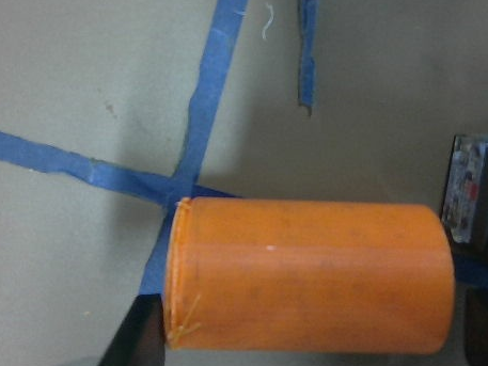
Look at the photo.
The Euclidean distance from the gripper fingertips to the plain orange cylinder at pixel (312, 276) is 1 in.
